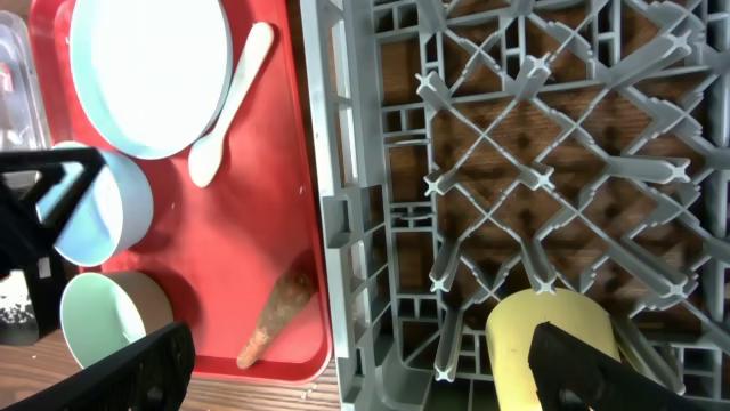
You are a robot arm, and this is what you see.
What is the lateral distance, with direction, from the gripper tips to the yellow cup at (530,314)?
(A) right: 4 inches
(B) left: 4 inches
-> (A) right: 4 inches
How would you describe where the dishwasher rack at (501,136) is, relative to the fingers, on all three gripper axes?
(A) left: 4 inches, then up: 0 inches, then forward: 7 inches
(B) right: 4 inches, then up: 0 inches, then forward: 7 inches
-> (B) right: 4 inches, then up: 0 inches, then forward: 7 inches
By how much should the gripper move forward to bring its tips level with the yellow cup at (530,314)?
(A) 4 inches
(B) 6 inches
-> (A) 4 inches
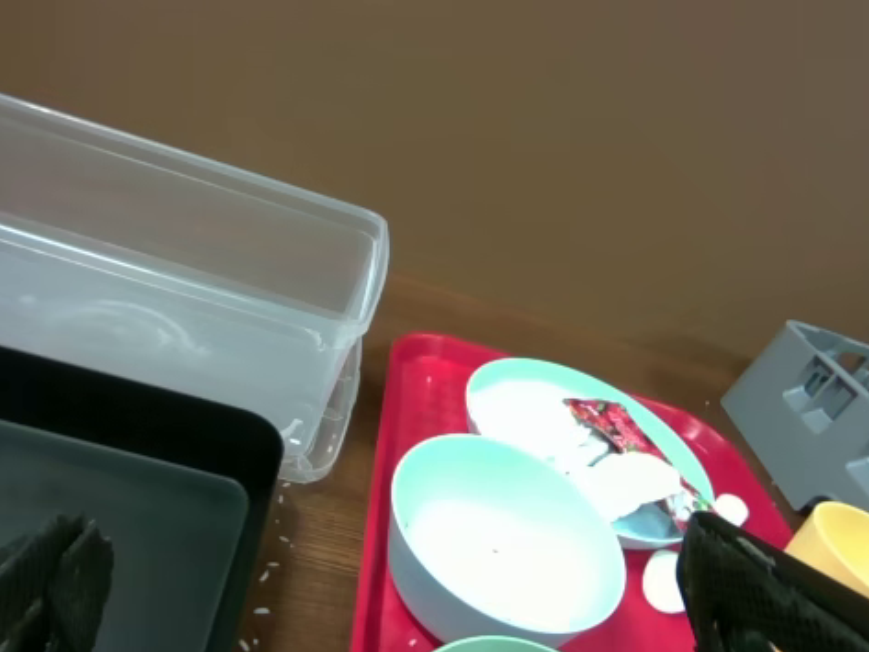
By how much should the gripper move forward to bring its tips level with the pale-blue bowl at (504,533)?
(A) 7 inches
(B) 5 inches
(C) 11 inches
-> (A) 7 inches
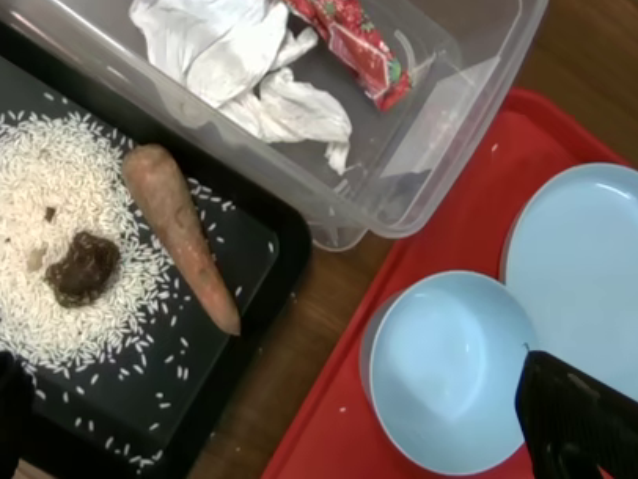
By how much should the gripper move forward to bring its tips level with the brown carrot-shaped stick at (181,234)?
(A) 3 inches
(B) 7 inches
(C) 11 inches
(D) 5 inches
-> (B) 7 inches
